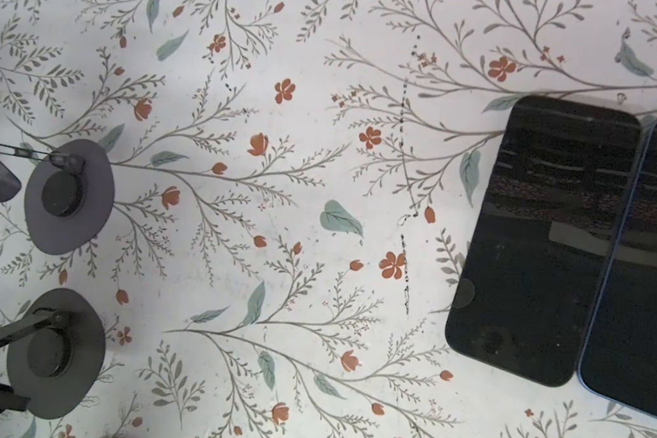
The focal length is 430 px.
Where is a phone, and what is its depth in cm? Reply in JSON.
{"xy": [565, 163], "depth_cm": 24.5}
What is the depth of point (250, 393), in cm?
27.7
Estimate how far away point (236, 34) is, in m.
0.324
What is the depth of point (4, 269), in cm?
34.1
